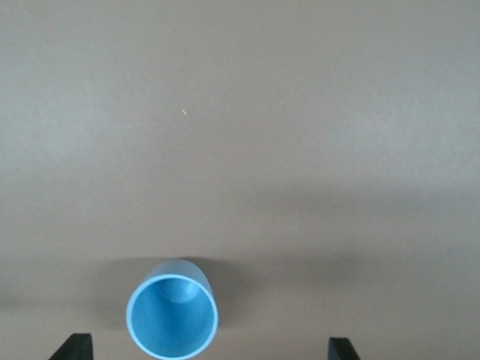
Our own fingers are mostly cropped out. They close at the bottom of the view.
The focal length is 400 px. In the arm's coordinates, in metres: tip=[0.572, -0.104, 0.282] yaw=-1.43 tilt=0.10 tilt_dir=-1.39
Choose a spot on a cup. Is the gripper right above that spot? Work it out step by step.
Cup: pixel (172, 317)
Spot straight below the gripper: (202, 242)
Gap right in the picture ≈ -0.034 m
Gap up in the picture ≈ -0.077 m
Picture right, in the arm's axes = (cos(yaw), sin(yaw)) = (cos(-1.43), sin(-1.43)) = (0.140, -0.990)
Picture up, in the arm's axes = (-sin(yaw), cos(yaw)) = (0.990, 0.140)
Move = gap right · picture right + gap up · picture up = -0.034 · (0.140, -0.990) + (-0.077) · (0.990, 0.140) = (-0.081, 0.023) m
New position = tip + move = (0.572, -0.104) + (-0.081, 0.023) = (0.491, -0.081) m
Distance to move = √((-0.081)² + 0.023²) = 0.084 m
Lined up (within 0.02 m)? 0.084 ≥ 0.02, so no
